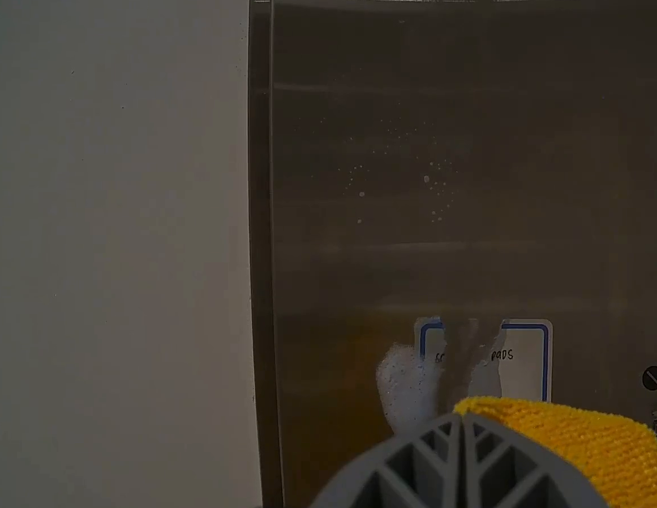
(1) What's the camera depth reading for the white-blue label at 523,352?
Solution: roughly 31.3 cm
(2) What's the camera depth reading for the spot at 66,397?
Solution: roughly 36.4 cm
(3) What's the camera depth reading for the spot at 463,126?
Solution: roughly 32.0 cm
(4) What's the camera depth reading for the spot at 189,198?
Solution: roughly 36.5 cm
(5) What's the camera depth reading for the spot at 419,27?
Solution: roughly 32.3 cm
